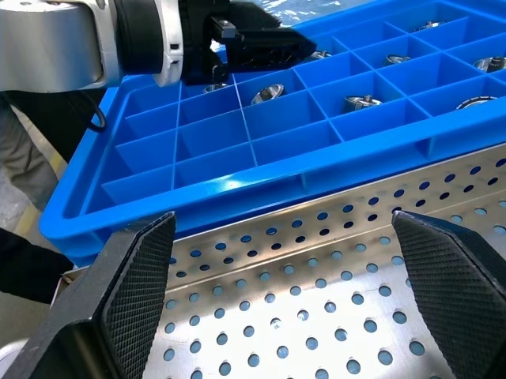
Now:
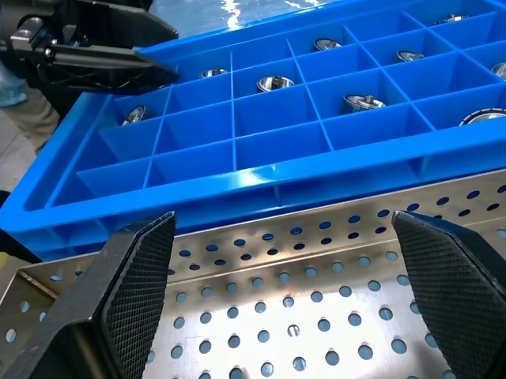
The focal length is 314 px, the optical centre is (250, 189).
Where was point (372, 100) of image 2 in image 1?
[371, 99]
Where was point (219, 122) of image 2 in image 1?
[230, 130]
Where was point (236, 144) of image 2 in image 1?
[253, 145]
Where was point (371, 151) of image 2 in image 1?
[383, 138]
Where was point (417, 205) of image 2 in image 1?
[427, 184]
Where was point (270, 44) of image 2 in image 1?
hidden
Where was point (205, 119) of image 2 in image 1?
[217, 128]
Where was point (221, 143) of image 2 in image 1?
[239, 146]
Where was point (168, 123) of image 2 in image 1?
[182, 134]
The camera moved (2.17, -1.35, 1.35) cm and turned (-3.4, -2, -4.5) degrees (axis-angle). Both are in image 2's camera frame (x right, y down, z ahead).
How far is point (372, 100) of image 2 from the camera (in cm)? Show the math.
Match in image 1: (371, 99)
Lens distortion: small
With the camera's turn undone = (371, 99) rotated by (3.4, 2, 4.5) degrees = (394, 88)
Disparity in x = 394 - 372 = 22 px
Pixels from centre = 394 - 250 = 144 px
Depth = (focal length × move right - pixels from centre × move ahead) / disparity = (314 × 2.17 - 144 × 1.35) / 22 = (681.38 - 194.4) / 22 = 486.98 / 22 = 22.1 cm
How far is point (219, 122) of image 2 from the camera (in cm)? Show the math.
Match in image 1: (230, 130)
Lens distortion: small
With the camera's turn undone = (230, 130) rotated by (3.4, 2, 4.5) degrees = (246, 110)
Disparity in x = 246 - 219 = 27 px
Pixels from centre = 246 - 250 = -4 px
Depth = (focal length × move right - pixels from centre × move ahead) / disparity = (314 × 2.17 - (-4) × 1.35) / 27 = (681.38 - (-5.4)) / 27 = 686.78 / 27 = 25.4 cm
